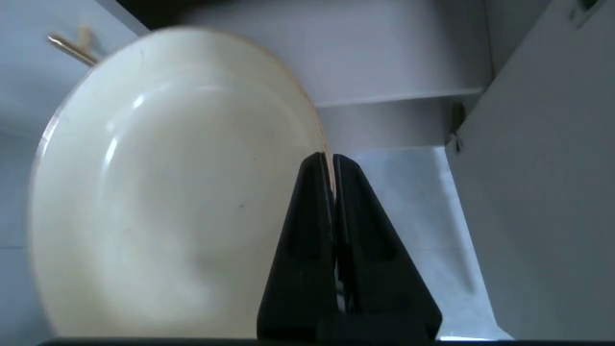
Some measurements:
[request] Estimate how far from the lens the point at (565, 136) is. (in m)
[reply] 0.316
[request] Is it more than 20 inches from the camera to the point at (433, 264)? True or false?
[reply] True.
